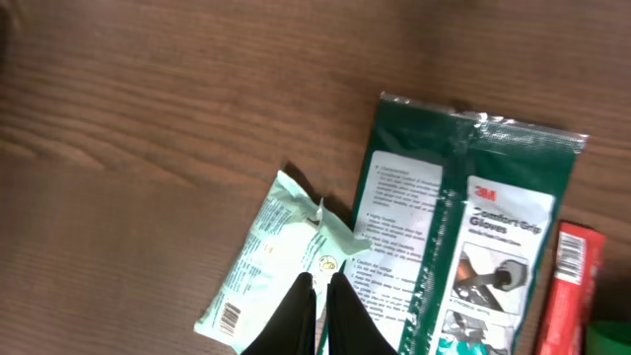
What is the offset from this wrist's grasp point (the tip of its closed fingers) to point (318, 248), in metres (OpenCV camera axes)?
(0.001, 0.012, 0.115)

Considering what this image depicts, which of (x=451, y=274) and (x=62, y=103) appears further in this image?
(x=62, y=103)

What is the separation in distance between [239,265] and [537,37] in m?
0.281

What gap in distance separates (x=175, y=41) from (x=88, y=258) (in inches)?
7.38

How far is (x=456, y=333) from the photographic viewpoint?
0.216 m

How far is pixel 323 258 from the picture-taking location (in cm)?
21.2

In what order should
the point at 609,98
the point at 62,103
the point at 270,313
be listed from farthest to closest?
the point at 62,103
the point at 609,98
the point at 270,313

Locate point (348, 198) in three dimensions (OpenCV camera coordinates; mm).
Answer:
(23, 16, 243)

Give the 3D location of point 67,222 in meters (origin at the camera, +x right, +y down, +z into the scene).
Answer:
(-0.202, 0.036, 0.254)

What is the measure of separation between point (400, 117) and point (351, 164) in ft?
0.166

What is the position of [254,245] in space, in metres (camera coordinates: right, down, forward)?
(-0.044, 0.046, 0.220)

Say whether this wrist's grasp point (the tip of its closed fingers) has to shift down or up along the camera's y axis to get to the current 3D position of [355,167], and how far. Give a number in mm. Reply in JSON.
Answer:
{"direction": "up", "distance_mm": 42}

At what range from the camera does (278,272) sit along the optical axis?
21.2cm

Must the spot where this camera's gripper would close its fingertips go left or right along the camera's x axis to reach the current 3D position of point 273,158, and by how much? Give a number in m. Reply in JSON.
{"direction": "left", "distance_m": 0.034}

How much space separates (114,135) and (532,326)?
1.150ft

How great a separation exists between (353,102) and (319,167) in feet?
0.187

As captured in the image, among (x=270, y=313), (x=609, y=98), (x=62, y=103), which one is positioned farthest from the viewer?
(x=62, y=103)

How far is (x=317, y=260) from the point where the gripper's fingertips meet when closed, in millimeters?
118

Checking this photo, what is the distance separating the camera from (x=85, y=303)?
248mm

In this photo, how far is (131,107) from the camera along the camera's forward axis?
25.9 centimetres

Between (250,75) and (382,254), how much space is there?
0.560 feet

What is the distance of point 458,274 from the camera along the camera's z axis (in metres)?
0.219

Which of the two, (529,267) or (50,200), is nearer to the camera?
(529,267)

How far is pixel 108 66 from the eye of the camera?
0.863ft

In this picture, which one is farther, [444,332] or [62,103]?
[62,103]

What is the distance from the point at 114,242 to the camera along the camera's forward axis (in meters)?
0.250

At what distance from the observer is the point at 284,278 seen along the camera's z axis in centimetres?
21.2
